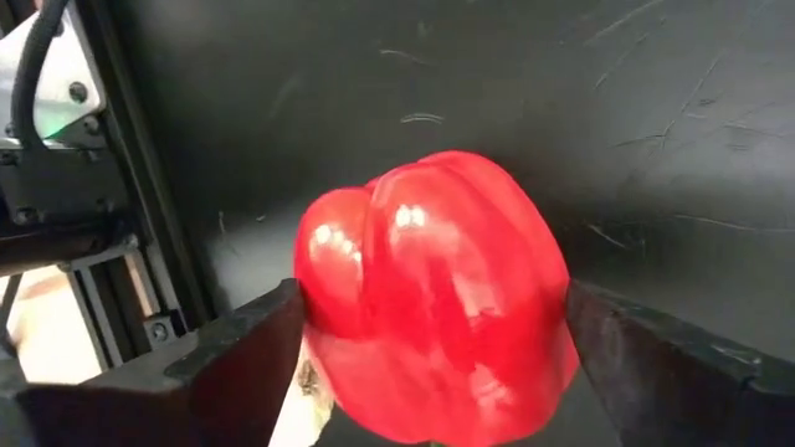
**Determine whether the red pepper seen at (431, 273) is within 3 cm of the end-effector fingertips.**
Yep

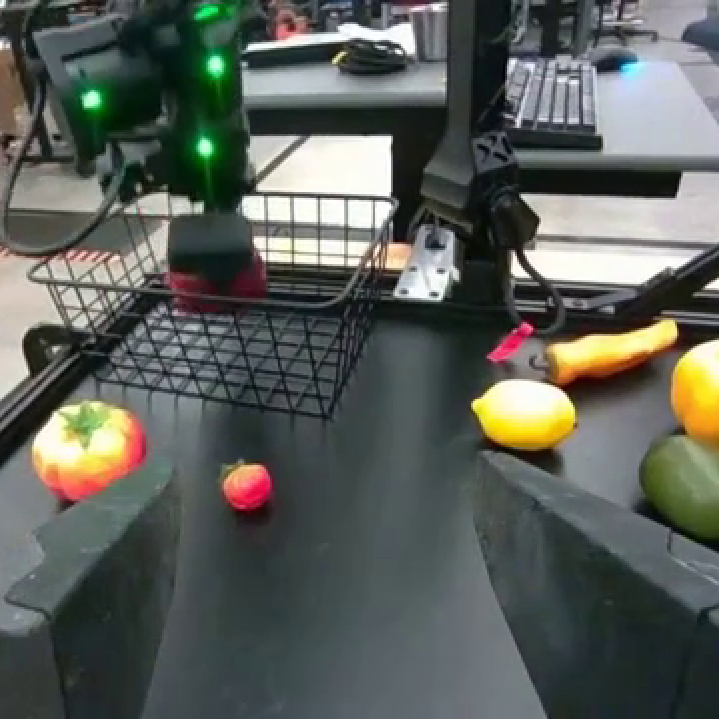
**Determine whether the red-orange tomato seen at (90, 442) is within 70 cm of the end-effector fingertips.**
Yep

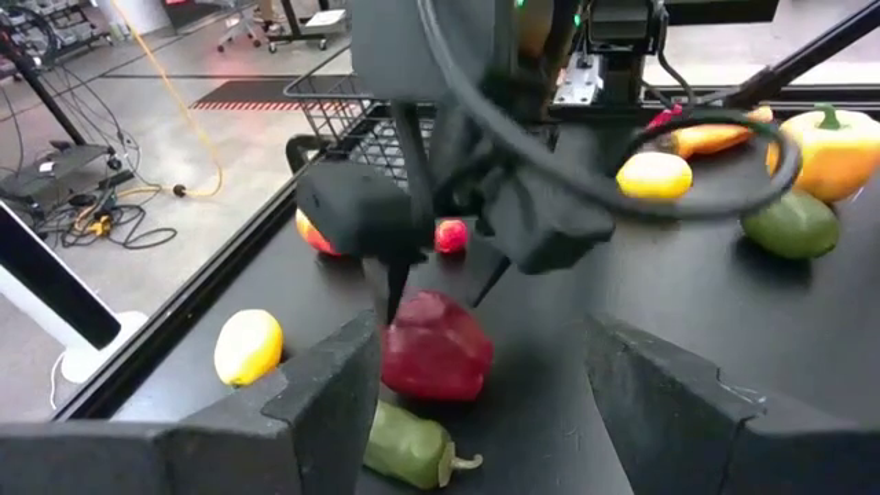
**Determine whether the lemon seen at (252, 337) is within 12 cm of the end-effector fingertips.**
Nope

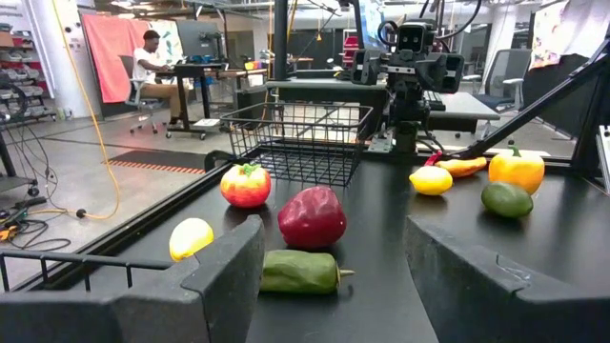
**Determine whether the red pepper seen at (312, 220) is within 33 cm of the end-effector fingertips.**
Yep

